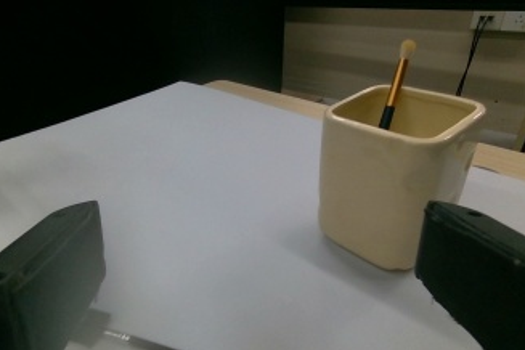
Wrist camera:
the cup how wide
(in cm) Round it. Number only. 10
So how far away from us is the cup in this picture in cm? Round it. Number only. 21
how far away is the black brush from the camera in this shot
(in cm) Round it. Number only. 23
